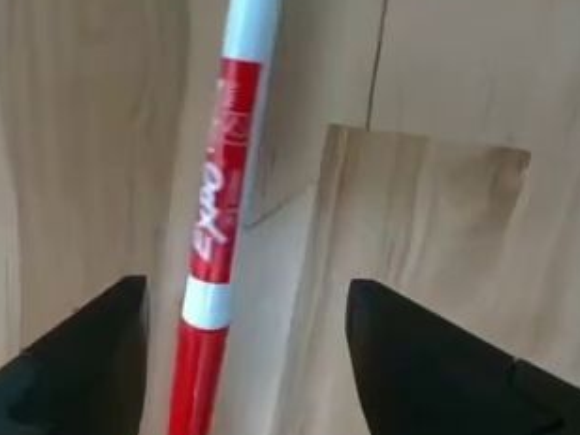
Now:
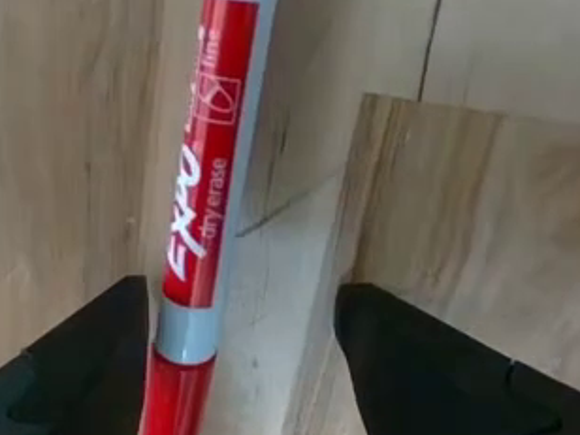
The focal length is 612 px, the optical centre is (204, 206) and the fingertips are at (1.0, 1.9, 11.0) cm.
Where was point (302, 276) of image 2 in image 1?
[290, 262]
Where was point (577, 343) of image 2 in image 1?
[494, 312]
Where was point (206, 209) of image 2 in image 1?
[226, 207]
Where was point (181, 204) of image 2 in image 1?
[207, 205]
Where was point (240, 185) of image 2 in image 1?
[249, 189]
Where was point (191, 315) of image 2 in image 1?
[211, 289]
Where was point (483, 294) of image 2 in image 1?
[422, 276]
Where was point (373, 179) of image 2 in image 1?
[338, 187]
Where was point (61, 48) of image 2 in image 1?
[114, 96]
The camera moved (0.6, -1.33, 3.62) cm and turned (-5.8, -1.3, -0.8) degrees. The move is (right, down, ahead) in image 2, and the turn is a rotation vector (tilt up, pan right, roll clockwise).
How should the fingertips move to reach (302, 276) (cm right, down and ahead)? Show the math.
Match in image 1: (290, 262)
Lens distortion: small
Corrected for the turn = (290, 262) rotated by (5.8, 1.3, 0.8) degrees = (303, 201)
Shift in y = 201 - 276 = -75 px
Pixels from centre = 201 - 206 = -5 px
Depth = (focal length · move down - pixels from centre · move ahead) / shift = (612 · (-1.33) - (-5) · 3.62) / (-75) = (-813.96 - (-18.1)) / (-75) = -795.86 / (-75) = 10.6 cm
Right of the camera = (x - centre x) · depth / focal length = (302 - 204) · 10.6 / 612 = 1.7 cm
Down from the camera = (y - centre y) · depth / focal length = (276 - 206) · 10.6 / 612 = 1.2 cm
Offset = (right, down, depth) - fingertips = (1.7, 1.2, 10.6) - (1.0, 1.9, 11.0) = (0.7, -0.7, -0.4) cm
Would the fingertips close on that exact spot? yes
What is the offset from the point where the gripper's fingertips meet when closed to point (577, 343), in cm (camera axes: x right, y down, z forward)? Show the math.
Match in image 1: (494, 312)
Lens distortion: small
Corrected for the turn = (494, 312) rotated by (5.8, 1.3, 0.8) degrees = (506, 254)
Shift in y = 254 - 343 = -89 px
Pixels from centre = 254 - 206 = 48 px
Depth = (focal length · move down - pixels from centre · move ahead) / shift = (612 · (-1.33) - 48 · 3.62) / (-89) = (-813.96 - 173.76) / (-89) = -987.72 / (-89) = 11.1 cm
Right of the camera = (x - centre x) · depth / focal length = (577 - 204) · 11.1 / 612 = 6.8 cm
Down from the camera = (y - centre y) · depth / focal length = (343 - 206) · 11.1 / 612 = 2.5 cm
Offset = (right, down, depth) - fingertips = (6.8, 2.5, 11.1) - (1.0, 1.9, 11.0) = (5.8, 0.6, 0.1) cm
Would the fingertips close on that exact spot? no
